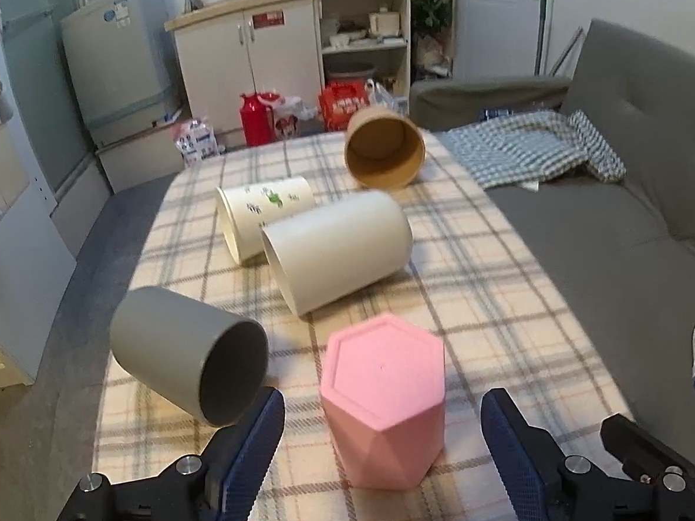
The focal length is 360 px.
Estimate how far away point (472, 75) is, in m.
1.669
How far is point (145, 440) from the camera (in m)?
0.203
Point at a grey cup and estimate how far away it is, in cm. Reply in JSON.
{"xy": [201, 355], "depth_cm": 17.4}
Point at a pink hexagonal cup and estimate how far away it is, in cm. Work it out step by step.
Pixel: (383, 366)
Edge pixels: (321, 401), (444, 401)
Apparent size = 444 − 321 = 123 px
Physical size ≈ 4.6 cm
Distance from the camera = focal length × physical size ÷ apparent size = 360 × 4.6 ÷ 123 = 13.5 cm
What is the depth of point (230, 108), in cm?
154.4
